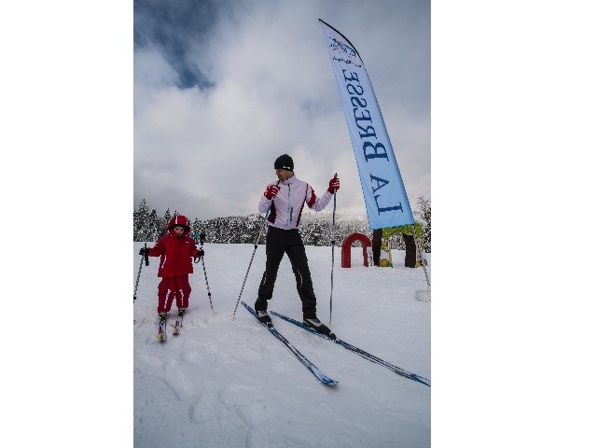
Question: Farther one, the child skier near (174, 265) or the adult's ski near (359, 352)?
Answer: the child skier

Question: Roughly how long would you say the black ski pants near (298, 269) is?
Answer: 40.6 in

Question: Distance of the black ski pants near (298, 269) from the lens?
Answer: 148.7 in

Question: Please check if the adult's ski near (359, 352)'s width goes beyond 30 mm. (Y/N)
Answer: Y

